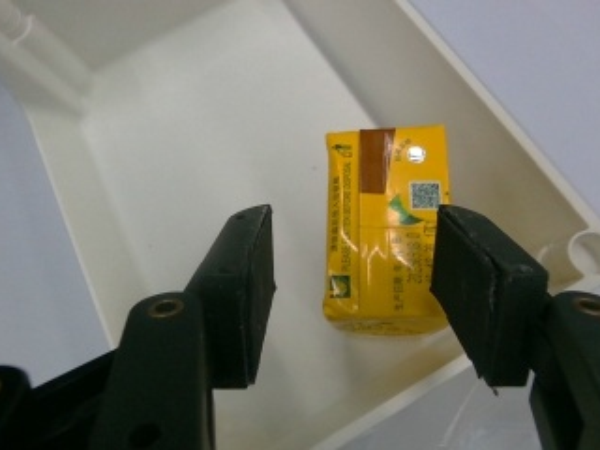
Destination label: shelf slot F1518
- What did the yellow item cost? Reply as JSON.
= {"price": null, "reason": "The photo can't show what it cost."}
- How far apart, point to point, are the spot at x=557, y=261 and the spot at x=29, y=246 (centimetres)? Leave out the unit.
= 29.8
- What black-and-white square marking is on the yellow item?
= A QR code
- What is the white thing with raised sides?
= It is a white plastic tray or bin.
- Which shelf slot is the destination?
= The destination is shelf slot F1518.
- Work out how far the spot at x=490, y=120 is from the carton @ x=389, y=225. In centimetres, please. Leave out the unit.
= 7.9
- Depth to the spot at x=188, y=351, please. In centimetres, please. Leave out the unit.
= 6.2
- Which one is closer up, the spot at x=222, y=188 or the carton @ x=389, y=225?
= carton @ x=389, y=225
